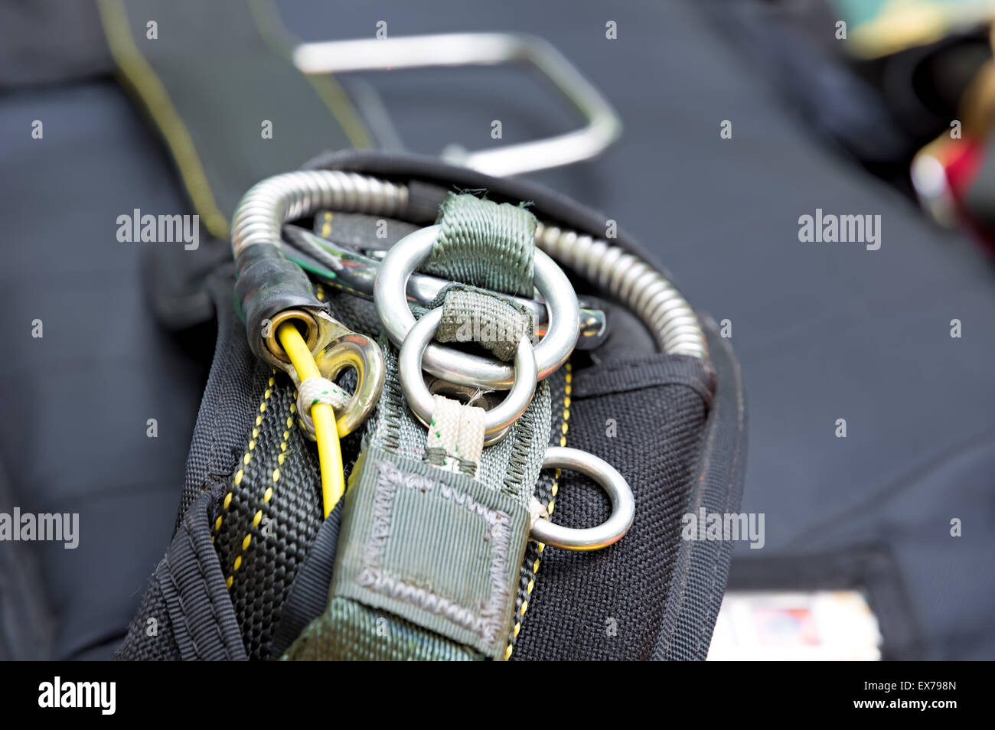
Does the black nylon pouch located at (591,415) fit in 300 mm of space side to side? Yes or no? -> Yes
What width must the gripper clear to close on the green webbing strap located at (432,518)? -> About 40 mm
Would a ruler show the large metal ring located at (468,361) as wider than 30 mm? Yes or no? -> Yes
